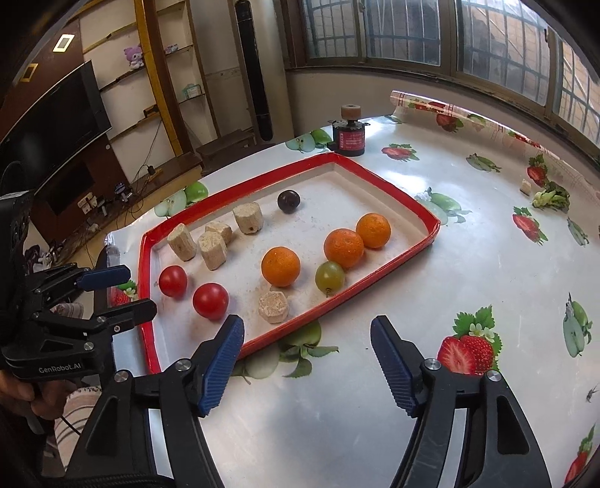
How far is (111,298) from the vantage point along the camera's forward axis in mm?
189

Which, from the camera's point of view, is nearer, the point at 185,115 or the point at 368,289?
the point at 368,289

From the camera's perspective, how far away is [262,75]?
1.35m

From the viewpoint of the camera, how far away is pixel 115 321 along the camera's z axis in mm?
111

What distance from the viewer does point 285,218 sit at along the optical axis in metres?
0.27

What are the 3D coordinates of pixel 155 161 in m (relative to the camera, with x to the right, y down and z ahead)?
(-1.334, -0.855, 1.597)

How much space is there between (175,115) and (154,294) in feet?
6.30

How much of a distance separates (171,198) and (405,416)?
401 mm

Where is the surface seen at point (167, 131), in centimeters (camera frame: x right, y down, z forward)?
(-117.4, -106.9, 147.5)

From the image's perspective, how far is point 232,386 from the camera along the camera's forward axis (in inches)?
6.11

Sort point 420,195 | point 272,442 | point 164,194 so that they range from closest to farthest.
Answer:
point 272,442
point 420,195
point 164,194

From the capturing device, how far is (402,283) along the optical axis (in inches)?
7.88

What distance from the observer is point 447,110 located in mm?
364

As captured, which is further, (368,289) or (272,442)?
(368,289)

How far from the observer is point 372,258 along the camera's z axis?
0.22 m

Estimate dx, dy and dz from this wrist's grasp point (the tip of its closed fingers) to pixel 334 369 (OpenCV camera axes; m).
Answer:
(0.020, 0.047, 0.030)

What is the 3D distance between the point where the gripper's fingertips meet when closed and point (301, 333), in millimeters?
58

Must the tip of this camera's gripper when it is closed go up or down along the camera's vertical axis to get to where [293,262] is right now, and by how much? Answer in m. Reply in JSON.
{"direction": "up", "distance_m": 0.033}

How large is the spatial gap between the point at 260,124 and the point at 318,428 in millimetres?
2040

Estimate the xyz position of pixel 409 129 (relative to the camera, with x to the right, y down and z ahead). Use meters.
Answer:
(0.255, -0.317, 0.462)

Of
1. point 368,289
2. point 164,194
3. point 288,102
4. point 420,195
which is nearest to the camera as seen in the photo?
point 368,289

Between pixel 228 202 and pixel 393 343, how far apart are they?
272 mm

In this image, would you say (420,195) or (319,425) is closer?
(319,425)

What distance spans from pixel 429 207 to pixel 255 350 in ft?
0.86

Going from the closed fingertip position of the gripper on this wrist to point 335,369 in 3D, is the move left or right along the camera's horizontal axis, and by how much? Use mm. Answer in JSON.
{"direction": "right", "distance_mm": 21}

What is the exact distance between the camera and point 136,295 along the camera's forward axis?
0.22 m

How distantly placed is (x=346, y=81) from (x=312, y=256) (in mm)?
1675
